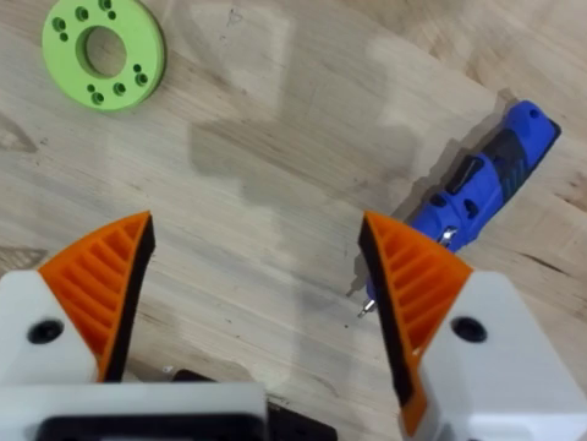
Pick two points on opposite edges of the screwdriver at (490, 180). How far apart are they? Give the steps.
Actual size ≈ 5.0 cm
Edge pixels: (464, 157), (511, 198)
Apparent size = √((511 - 464)² + (198 - 157)²) = 62 px
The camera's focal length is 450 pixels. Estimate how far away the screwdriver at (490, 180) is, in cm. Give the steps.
Distance = focal length · actual size / apparent size = 450 · 5.0 / 62 = 36.3 cm
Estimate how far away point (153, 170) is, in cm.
39.5
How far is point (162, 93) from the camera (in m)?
0.368
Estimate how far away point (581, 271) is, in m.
0.432
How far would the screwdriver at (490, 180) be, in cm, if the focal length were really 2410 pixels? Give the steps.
Distance = focal length · actual size / apparent size = 2410 · 5.0 / 62 = 194.4 cm
